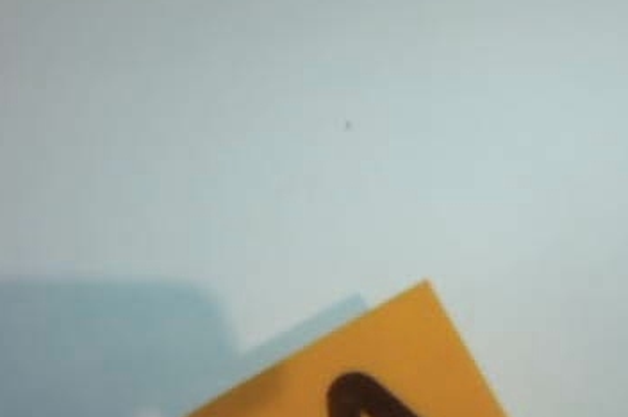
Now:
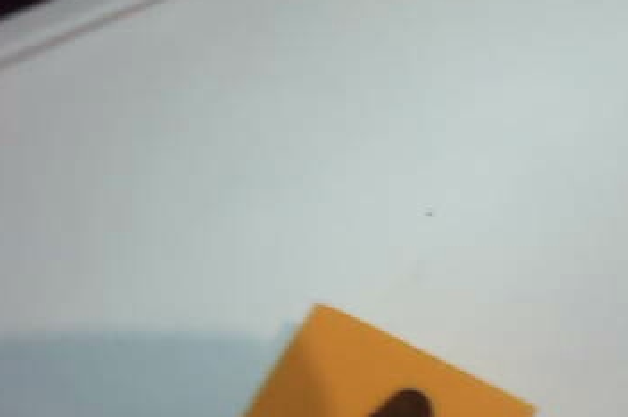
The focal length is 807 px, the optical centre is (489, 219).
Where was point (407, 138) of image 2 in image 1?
[348, 43]
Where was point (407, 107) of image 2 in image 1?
[357, 14]
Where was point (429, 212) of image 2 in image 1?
[346, 123]
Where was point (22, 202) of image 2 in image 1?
out of view
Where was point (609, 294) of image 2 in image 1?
[509, 257]
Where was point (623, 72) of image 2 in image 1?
[590, 45]
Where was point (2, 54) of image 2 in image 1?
out of view
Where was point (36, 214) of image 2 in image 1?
out of view
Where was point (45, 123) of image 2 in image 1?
out of view
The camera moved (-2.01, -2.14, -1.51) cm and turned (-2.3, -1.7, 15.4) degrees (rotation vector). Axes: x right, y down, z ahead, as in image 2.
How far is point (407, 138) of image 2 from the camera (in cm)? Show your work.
In image 1: (348, 43)
Lens distortion: small
With the camera's turn undone = (348, 43) rotated by (2.3, 1.7, -15.4) degrees = (325, 51)
Parallax in y = 51 - 138 = -87 px
Pixels from centre = 51 - 219 = -168 px
Depth = (focal length · move down - pixels from centre · move ahead) / parallax = (807 · (-2.14) - (-168) · (-1.51)) / (-87) = (-1726.98 - 253.68) / (-87) = -1980.66 / (-87) = 22.8 cm
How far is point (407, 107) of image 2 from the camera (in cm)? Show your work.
In image 1: (357, 14)
Lens distortion: small
With the camera's turn undone = (357, 14) rotated by (2.3, 1.7, -15.4) degrees = (326, 20)
Parallax in y = 20 - 107 = -87 px
Pixels from centre = 20 - 219 = -199 px
Depth = (focal length · move down - pixels from centre · move ahead) / parallax = (807 · (-2.14) - (-199) · (-1.51)) / (-87) = (-1726.98 - 300.49) / (-87) = -2027.47 / (-87) = 23.3 cm
